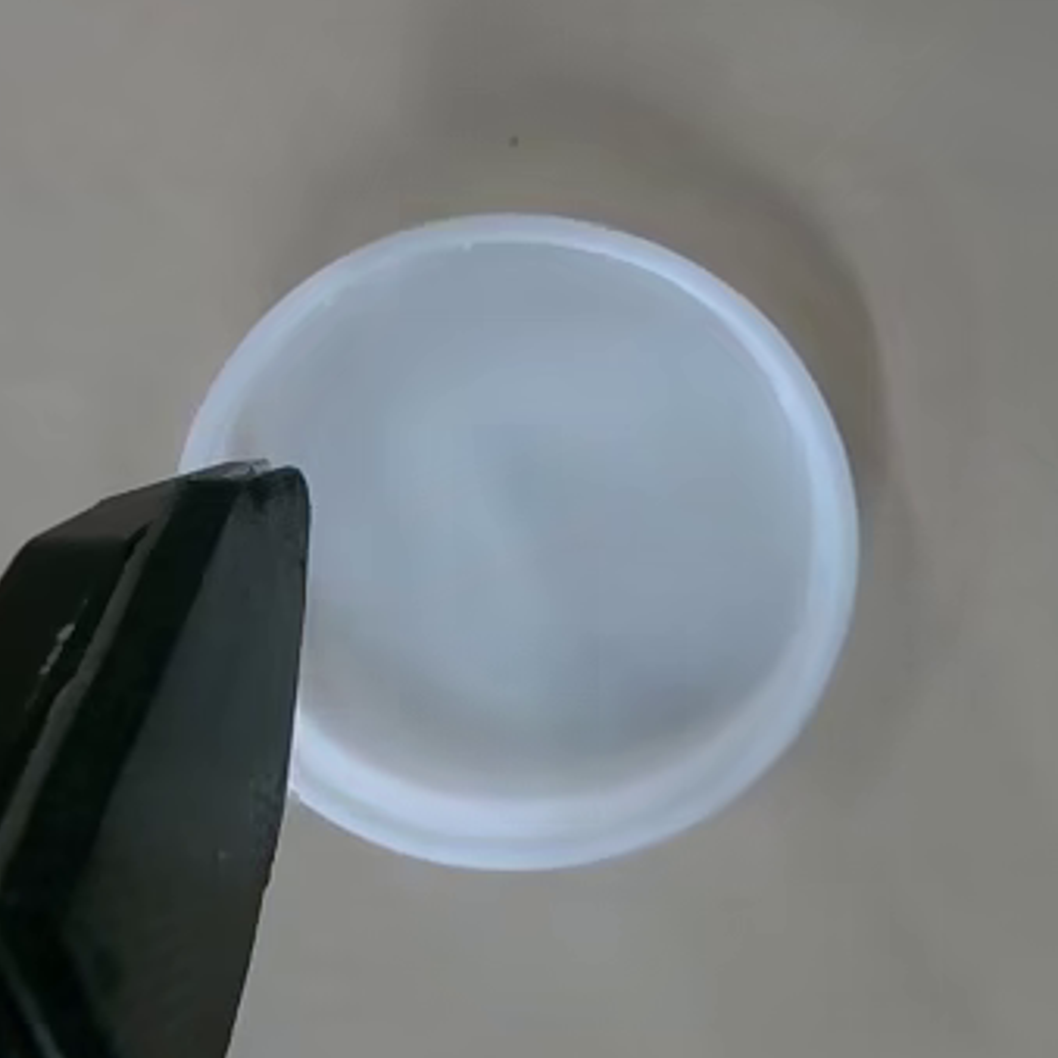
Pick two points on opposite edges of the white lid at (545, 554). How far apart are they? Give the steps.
Actual size ≈ 6.2 cm
Endpoints: (433, 223), (645, 847)
Size in the image = √((645 - 433)² + (847 - 223)²) = 659 px
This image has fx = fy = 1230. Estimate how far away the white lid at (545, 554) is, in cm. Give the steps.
Distance from the camera = focal length · actual size / size in the image = 1230 · 6.2 / 659 = 11.6 cm
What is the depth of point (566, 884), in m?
0.122
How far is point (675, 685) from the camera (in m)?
0.120
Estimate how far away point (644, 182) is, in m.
0.114
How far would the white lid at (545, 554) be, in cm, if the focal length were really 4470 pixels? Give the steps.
Distance from the camera = focal length · actual size / size in the image = 4470 · 6.2 / 659 = 42.1 cm
